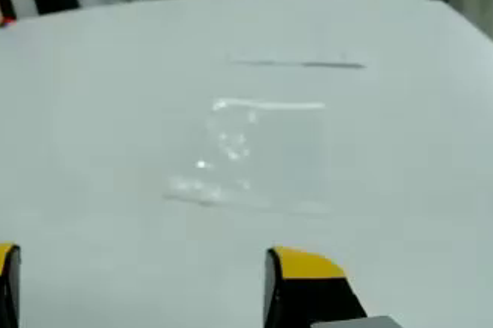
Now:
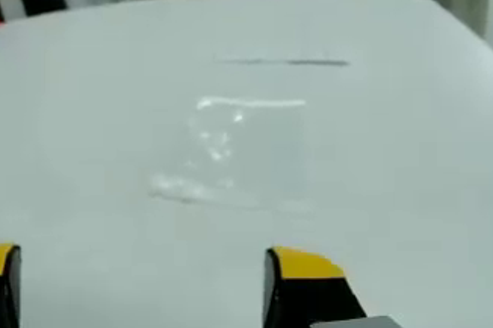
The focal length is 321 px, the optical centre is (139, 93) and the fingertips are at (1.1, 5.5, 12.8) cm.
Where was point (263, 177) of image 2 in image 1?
[278, 179]
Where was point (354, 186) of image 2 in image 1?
[367, 188]
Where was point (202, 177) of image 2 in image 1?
[215, 178]
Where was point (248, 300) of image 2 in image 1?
[250, 300]
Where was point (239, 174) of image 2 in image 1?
[253, 176]
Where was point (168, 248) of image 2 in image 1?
[180, 251]
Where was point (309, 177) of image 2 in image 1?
[323, 179]
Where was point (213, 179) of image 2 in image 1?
[227, 180]
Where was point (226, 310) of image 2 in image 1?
[229, 312]
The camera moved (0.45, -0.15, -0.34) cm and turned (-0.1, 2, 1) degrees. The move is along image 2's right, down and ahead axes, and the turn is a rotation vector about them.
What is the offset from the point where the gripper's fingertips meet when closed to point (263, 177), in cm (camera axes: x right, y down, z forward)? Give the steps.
Match in image 1: (278, 179)
Lens distortion: too large to triangulate
Depth ≈ 32.2 cm
Right of the camera ≈ 13.5 cm
Down from the camera ≈ 9.1 cm
From the fingertips = (right, down, depth) − fingertips = (13.5, 9.1, 32.2) − (1.1, 5.5, 12.8) = (12.4, 3.6, 19.4) cm
Would closing now pinch that exact spot? no
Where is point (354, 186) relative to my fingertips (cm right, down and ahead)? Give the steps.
Match in image 1: (367, 188)
Lens distortion: too large to triangulate
Depth ≈ 27.1 cm
Right of the camera ≈ 22.6 cm
Down from the camera ≈ 9.8 cm
From the fingertips = (right, down, depth) − fingertips = (22.6, 9.8, 27.1) − (1.1, 5.5, 12.8) = (21.5, 4.3, 14.3) cm
Would closing now pinch that exact spot? no
